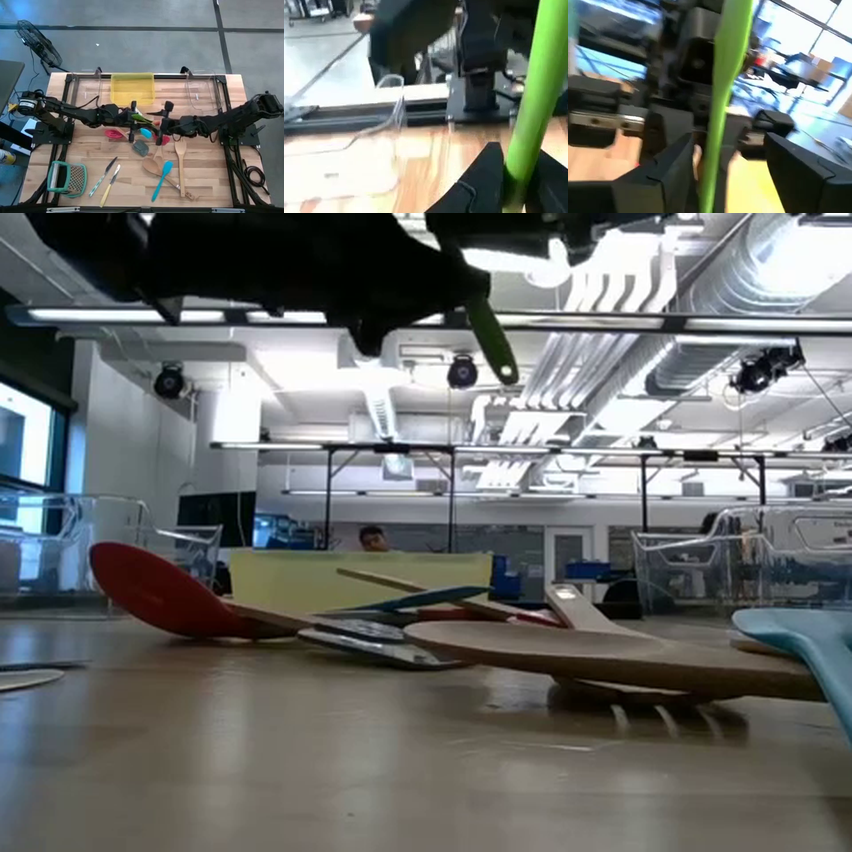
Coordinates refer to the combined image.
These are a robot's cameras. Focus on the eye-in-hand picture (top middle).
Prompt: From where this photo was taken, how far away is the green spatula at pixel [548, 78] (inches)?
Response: Approximately 2.6 in.

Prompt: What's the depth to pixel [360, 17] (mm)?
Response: Approximately 1663 mm.

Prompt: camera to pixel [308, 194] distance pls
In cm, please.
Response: Approximately 46.3 cm.

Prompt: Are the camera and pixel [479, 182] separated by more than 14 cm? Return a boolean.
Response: False

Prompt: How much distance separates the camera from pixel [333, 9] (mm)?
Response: Approximately 5320 mm.

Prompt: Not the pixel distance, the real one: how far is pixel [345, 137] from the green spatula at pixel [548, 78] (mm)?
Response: Approximately 553 mm.

